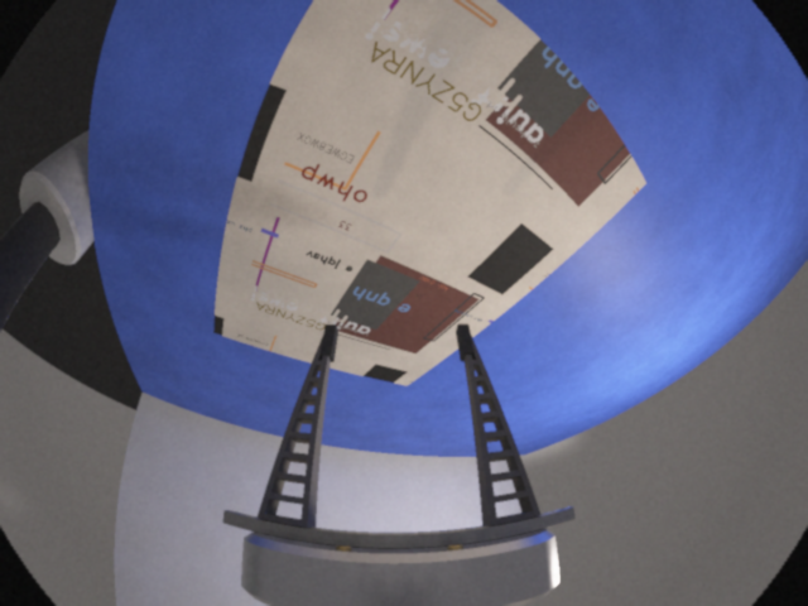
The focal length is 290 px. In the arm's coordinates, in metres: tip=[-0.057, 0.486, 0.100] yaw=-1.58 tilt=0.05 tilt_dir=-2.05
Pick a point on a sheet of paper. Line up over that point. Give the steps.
Sheet of paper: pixel (410, 183)
Going straight down, the gripper lands at: (393, 261)
Offset right in the picture: about 0.010 m
Offset up in the picture: about 0.052 m
Picture right, in the arm's axes = (cos(yaw), sin(yaw)) = (cos(-1.58), sin(-1.58)) = (-0.009, -1.000)
Picture up, in the arm's axes = (-sin(yaw), cos(yaw)) = (1.000, -0.009)
Move = offset right * picture right + offset up * picture up = 0.010 * (-0.009, -1.000) + 0.052 * (1.000, -0.009) = (0.052, -0.010) m
Target = tip + move = (-0.057, 0.486) + (0.052, -0.010) = (-0.005, 0.476) m
Distance to move = sqrt(0.052^2 + (-0.010)^2) = 0.053 m
Already lined up (within 0.02 m)? 0.053 >= 0.02, so no
